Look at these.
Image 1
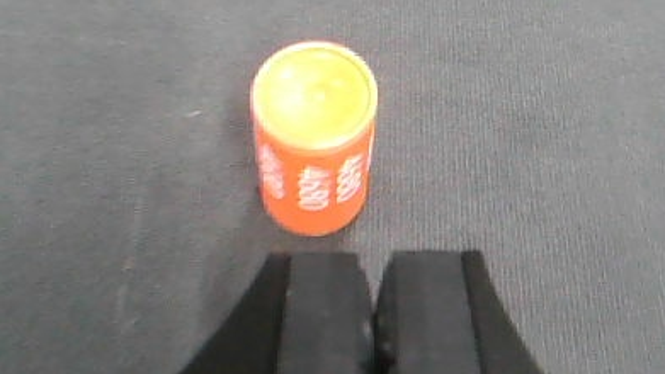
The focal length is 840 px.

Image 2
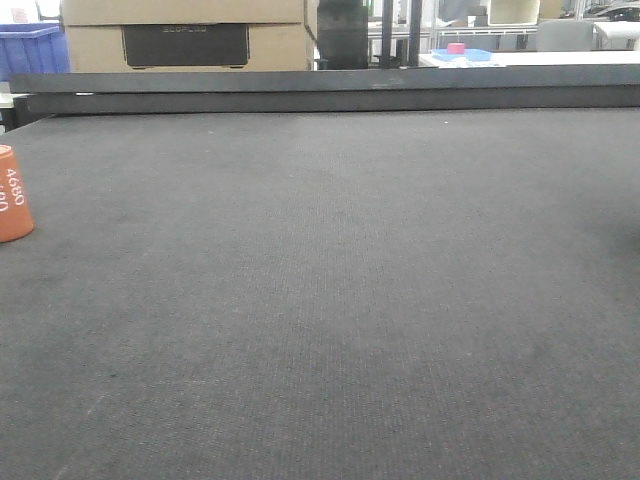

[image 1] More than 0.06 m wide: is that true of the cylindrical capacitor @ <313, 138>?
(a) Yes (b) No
(b)
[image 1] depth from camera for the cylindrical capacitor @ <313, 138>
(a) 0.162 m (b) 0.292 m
(b)
